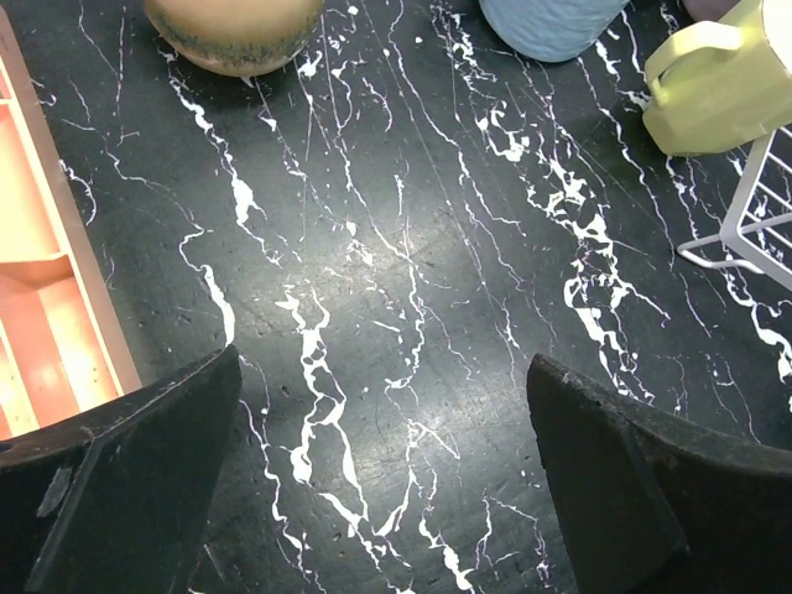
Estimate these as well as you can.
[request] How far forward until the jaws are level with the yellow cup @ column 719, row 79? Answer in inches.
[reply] Around 8.4 inches forward.
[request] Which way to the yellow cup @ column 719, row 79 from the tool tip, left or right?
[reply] Confirmed: right.
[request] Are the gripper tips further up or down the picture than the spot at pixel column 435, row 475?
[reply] In the picture, the gripper tips appear further up.
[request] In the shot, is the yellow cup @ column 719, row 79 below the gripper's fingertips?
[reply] No.
